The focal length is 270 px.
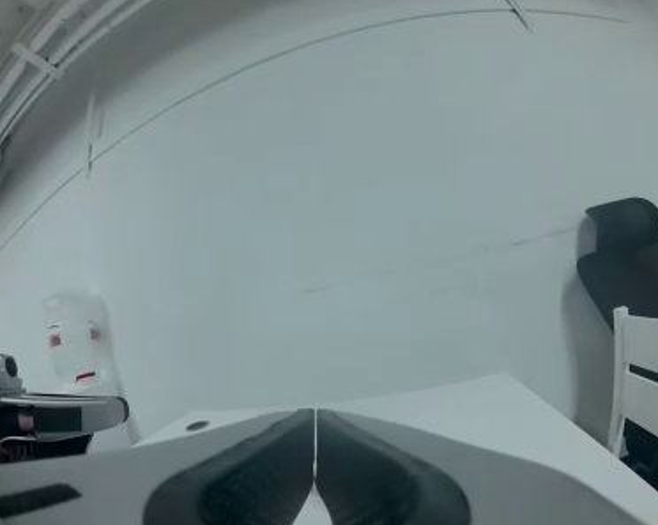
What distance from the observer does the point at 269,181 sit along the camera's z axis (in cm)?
99.5

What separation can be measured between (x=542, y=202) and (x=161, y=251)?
5.009 ft

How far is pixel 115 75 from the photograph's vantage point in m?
1.30

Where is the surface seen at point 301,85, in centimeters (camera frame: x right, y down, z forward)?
(-11.0, -74.7, 101.5)

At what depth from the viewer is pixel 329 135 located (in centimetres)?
96.9

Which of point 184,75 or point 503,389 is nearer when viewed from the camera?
point 503,389

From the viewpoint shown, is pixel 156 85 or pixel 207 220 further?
pixel 156 85

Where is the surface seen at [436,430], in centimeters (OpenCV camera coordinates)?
(19.2, 29.5, 40.6)

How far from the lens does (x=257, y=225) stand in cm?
98.6

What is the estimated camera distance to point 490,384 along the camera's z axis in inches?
20.12

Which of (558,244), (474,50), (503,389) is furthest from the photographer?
(474,50)

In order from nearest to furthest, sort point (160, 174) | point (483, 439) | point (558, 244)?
point (483, 439) < point (558, 244) < point (160, 174)

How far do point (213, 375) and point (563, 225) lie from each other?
56.94 inches

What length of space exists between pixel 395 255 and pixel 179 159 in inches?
40.61

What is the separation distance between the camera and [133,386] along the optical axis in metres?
1.05

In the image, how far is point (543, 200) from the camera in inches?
31.62

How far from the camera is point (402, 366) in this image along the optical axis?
84.8 centimetres

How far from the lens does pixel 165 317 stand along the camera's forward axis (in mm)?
1033

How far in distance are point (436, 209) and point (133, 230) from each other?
1325 millimetres

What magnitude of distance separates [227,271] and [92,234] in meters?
0.94

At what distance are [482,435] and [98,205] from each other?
72.39 inches

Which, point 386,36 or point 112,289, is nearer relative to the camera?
point 386,36

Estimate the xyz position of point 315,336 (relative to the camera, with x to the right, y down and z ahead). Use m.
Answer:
(-0.046, 0.260, 0.910)
